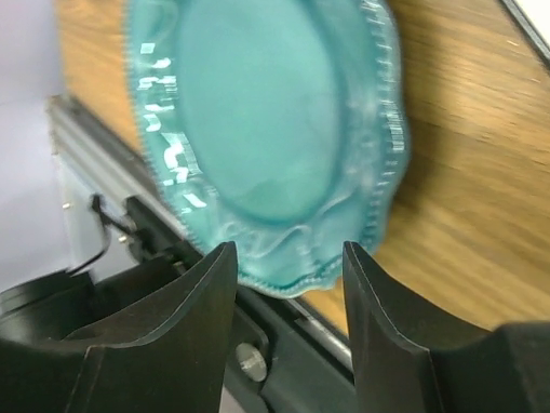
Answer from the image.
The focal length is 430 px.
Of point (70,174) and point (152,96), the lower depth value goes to point (152,96).
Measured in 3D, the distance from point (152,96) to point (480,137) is 0.205 m.
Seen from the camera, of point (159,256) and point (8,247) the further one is point (8,247).
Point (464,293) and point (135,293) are 0.228 m apart.
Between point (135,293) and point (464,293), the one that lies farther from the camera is point (135,293).
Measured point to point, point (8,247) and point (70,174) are 0.132 m apart.
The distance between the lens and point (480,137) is 0.146 m.
